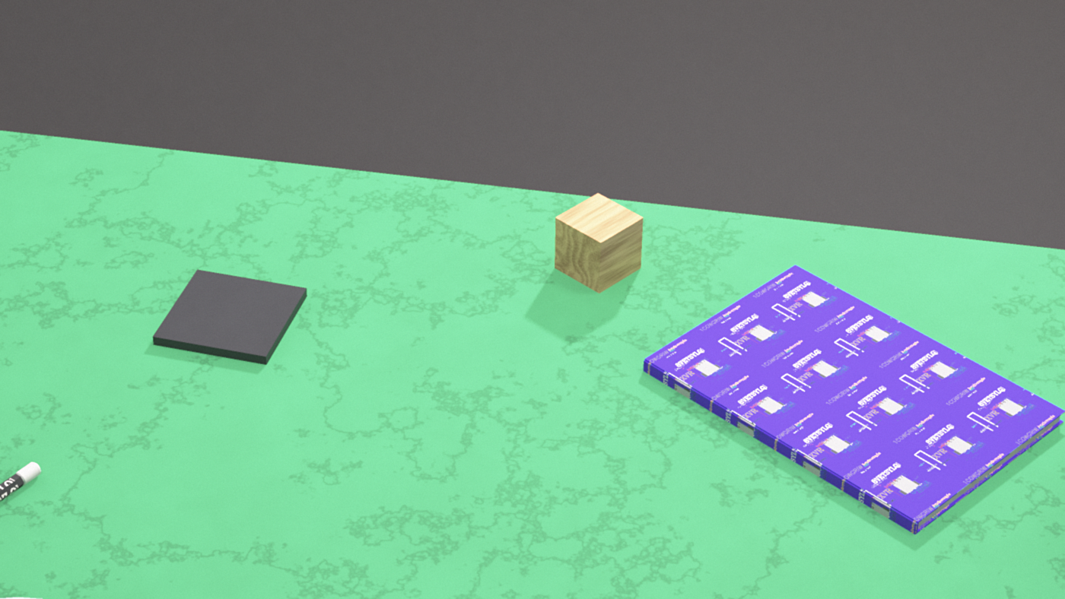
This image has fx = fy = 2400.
<question>Distance of the tile at (230,317) from the lens? No need to be exact. Tell me briefly.</question>
<answer>Approximately 1.5 metres.</answer>
<question>Figure out whether the point at (842,132) or the book at (855,396) is nearer the camera. Tell me briefly.</question>
<answer>The book at (855,396), by the look of it.</answer>
<question>What's the distance from my viewpoint to the cube at (598,242)? No need to be exact. Tell me briefly.</question>
<answer>Approximately 1.5 metres.</answer>
